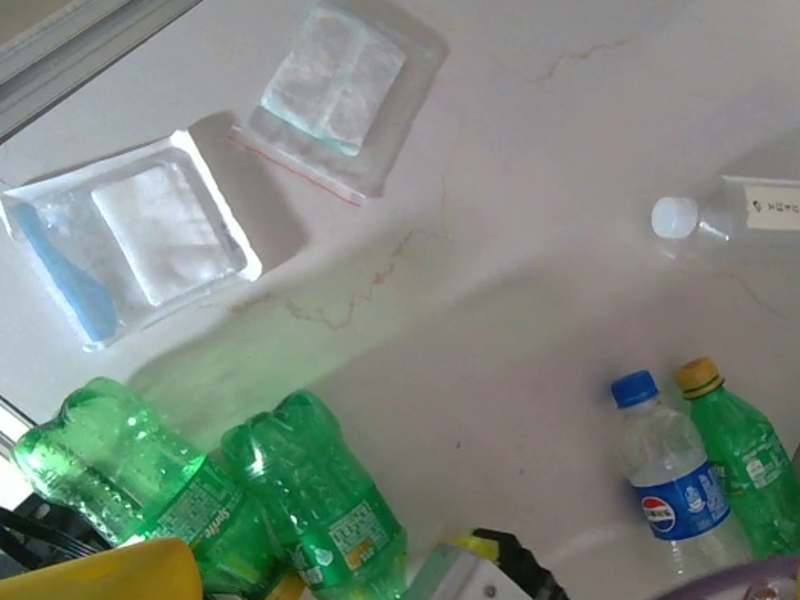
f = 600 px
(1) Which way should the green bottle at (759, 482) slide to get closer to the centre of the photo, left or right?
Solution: left
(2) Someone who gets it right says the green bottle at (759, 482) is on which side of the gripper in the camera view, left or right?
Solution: right
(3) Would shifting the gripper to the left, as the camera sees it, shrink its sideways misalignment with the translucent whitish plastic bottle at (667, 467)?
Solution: no
